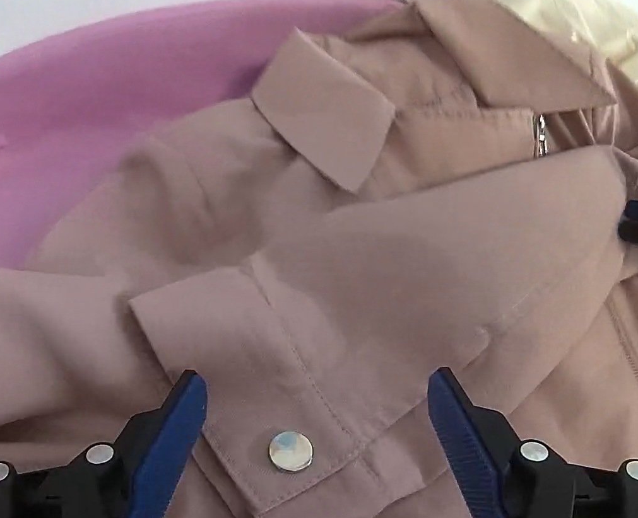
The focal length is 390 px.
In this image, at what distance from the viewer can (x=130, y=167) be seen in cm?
19.1

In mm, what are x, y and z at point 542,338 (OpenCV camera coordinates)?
(104, 36, 157)

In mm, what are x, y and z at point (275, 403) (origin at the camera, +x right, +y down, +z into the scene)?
(-15, 49, 125)

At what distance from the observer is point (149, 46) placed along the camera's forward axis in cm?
26.5

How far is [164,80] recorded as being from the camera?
0.950ft

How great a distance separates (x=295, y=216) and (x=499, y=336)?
11.1 cm

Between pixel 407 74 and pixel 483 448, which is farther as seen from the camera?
pixel 407 74

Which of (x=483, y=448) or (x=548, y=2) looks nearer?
(x=483, y=448)

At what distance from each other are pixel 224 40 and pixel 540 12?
0.280 meters

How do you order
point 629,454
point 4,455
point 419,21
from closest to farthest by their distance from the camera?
point 4,455, point 629,454, point 419,21

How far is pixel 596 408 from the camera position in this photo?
15.6cm

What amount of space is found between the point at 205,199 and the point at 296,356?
0.320 feet

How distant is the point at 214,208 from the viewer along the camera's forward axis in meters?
0.187

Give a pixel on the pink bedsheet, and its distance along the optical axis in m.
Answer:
(33,90), 0.242 m

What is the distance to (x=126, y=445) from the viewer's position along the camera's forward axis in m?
0.072

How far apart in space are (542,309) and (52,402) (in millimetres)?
208

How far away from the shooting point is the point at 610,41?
25.2cm

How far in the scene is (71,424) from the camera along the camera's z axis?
0.113m

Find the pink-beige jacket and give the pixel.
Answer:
(443, 261)
